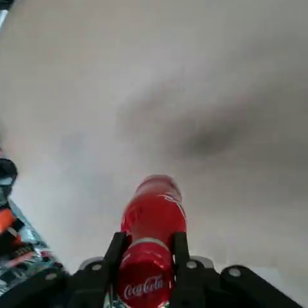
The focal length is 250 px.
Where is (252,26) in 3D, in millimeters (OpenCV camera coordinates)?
(154, -200, 381)

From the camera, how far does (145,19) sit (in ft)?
1.54

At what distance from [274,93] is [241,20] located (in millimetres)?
130

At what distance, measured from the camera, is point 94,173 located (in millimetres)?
813

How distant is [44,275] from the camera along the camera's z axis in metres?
0.10

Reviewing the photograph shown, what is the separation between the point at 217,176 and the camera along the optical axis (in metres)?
0.56

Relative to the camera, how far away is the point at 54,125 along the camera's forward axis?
0.81 meters

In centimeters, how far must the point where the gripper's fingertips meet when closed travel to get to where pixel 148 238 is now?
2.8

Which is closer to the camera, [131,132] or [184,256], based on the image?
[184,256]

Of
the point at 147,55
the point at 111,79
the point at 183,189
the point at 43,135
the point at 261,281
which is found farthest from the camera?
the point at 43,135

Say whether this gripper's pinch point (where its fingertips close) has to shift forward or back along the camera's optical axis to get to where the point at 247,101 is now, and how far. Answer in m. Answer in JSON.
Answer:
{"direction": "forward", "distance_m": 0.284}

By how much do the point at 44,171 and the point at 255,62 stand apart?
875 millimetres

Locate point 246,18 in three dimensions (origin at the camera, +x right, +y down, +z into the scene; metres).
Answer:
(0.144, -0.211, 0.380)

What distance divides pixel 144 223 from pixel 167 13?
41.2cm

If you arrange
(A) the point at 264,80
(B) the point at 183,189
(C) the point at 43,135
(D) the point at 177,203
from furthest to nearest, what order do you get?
1. (C) the point at 43,135
2. (B) the point at 183,189
3. (A) the point at 264,80
4. (D) the point at 177,203

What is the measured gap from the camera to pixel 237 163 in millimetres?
510

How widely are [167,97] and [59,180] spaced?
2.055 feet

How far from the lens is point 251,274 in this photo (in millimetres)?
98

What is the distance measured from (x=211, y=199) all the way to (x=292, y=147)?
0.758ft

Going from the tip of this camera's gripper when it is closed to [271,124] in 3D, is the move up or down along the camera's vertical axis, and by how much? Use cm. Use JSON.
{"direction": "up", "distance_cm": 10.8}

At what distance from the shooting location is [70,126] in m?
0.76

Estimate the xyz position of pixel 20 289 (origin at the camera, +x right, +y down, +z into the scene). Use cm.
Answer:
(-5.2, 5.2, 9.8)

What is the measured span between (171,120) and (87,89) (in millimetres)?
248

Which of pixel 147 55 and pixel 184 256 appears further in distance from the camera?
pixel 147 55

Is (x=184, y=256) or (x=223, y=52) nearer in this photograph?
(x=184, y=256)

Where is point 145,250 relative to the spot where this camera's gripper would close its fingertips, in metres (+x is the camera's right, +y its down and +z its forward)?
(-0.003, -0.009, -0.036)

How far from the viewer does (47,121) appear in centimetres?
81.9
